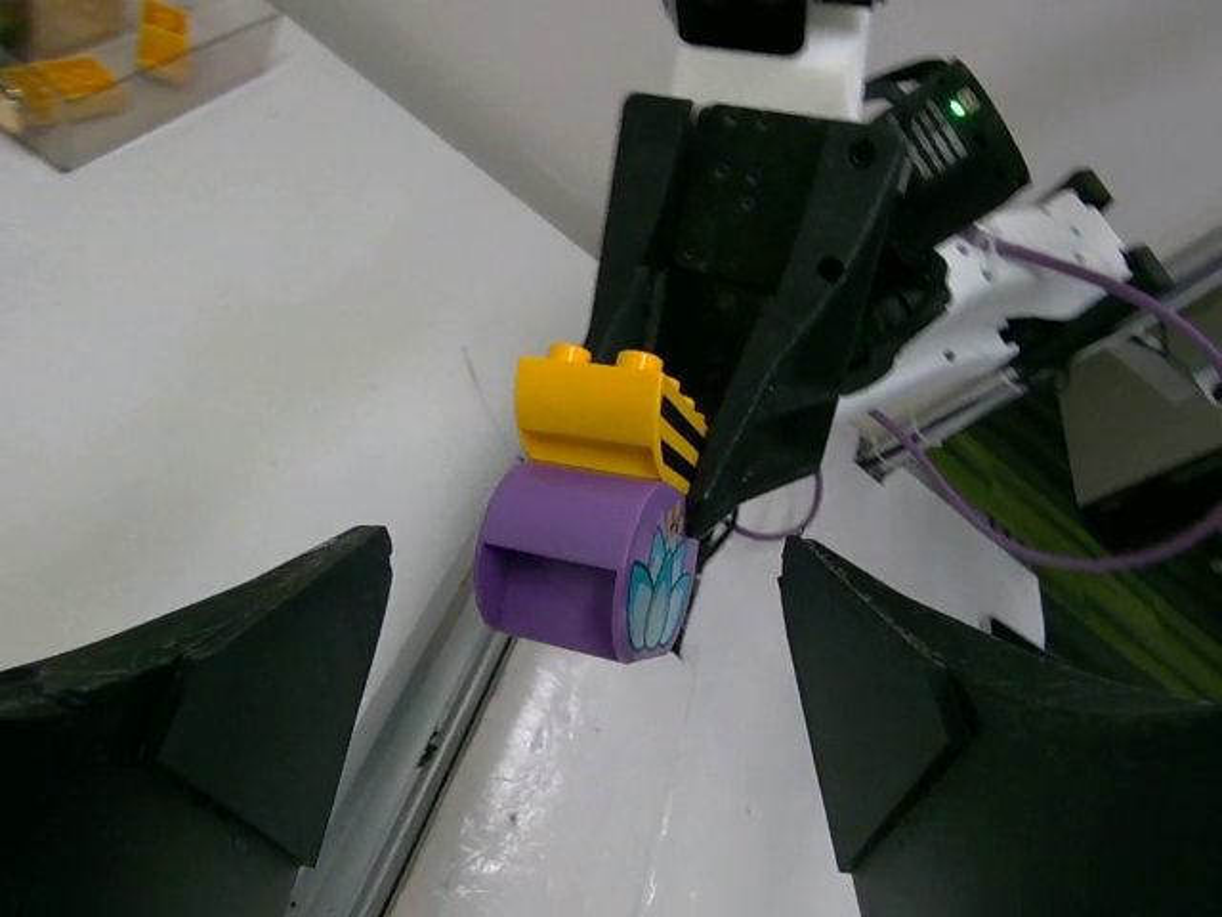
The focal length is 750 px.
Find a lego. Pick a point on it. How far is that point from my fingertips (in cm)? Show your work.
Where the fingertips would meet: pixel (580, 549), depth: about 14.9 cm
Lego: pixel (621, 419), depth: about 15.1 cm
Ahead = object depth - fingertip depth = 15.1 - 14.9 = 0.2 cm
Right of the fingertips: about 0.8 cm
Down from the fingertips: about -2.6 cm
Distance = sqrt(ahead^2 + right^2 + down^2) = sqrt(0.2^2 + 0.8^2 + (-2.6)^2) = 2.7 cm
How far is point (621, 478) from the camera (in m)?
0.16
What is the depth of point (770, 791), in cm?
58.5
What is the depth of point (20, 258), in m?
0.46
